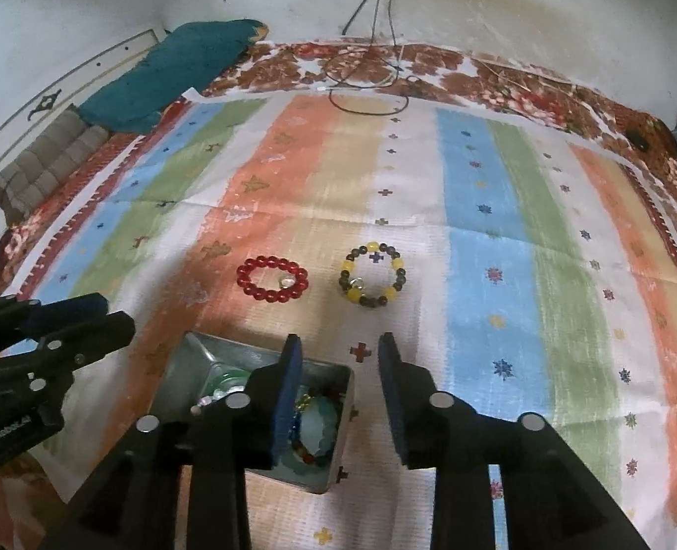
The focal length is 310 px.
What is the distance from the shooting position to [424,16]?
2.154 feet

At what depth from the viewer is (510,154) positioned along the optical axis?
0.475 metres

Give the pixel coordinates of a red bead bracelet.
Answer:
(273,277)

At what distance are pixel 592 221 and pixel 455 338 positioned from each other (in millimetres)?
362

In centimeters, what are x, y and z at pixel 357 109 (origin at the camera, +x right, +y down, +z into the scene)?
(3.8, -34.3, 56.4)

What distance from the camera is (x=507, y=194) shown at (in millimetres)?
402

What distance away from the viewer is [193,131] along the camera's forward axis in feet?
1.832

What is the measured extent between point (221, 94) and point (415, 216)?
0.662 m

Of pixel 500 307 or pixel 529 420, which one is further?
pixel 500 307

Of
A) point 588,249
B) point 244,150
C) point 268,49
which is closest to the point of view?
point 588,249

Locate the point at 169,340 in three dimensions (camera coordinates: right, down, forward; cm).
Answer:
(-17.4, 6.8, 27.5)

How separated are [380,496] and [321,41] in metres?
1.117

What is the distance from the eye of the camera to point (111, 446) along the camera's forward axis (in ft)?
0.653

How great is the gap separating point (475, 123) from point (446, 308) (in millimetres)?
469

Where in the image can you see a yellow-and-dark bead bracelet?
(372, 274)

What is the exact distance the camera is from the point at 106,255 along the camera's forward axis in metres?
0.356

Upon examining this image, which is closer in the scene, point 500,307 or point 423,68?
point 500,307

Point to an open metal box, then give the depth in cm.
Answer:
[341, 433], 19.2 cm

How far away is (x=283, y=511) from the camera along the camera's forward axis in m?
0.184

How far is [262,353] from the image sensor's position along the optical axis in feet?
0.711
